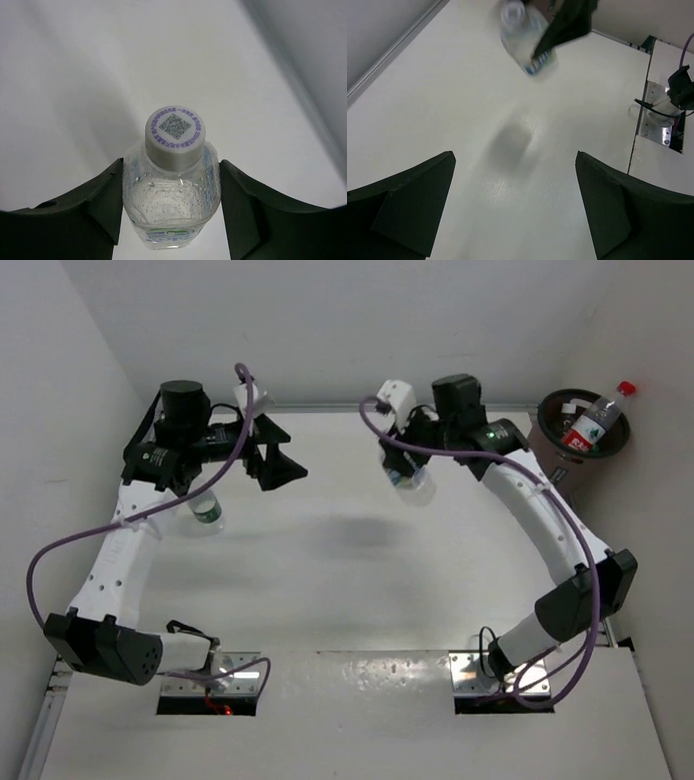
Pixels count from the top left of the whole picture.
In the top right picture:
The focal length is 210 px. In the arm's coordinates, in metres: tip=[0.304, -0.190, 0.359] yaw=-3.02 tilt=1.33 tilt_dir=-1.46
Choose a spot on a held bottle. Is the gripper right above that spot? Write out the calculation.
Held bottle: at (526, 40)
Spot straight below the gripper: (510, 210)
Error right in the picture ≈ 0.016 m
Error up in the picture ≈ 0.168 m
Picture right, in the arm's axes = (cos(yaw), sin(yaw)) = (cos(-3.02), sin(-3.02)) = (-0.993, -0.121)
Picture up, in the arm's axes = (-sin(yaw), cos(yaw)) = (0.121, -0.993)
Move = error right × picture right + error up × picture up = 0.016 × (-0.993, -0.121) + 0.168 × (0.121, -0.993) = (0.004, -0.169) m
Target = tip + move = (0.304, -0.190) + (0.004, -0.169) = (0.308, -0.359) m
Length of the move = √(0.004² + (-0.169)²) = 0.169 m
Lined up (within 0.02 m)? 0.169 ≥ 0.02, so no
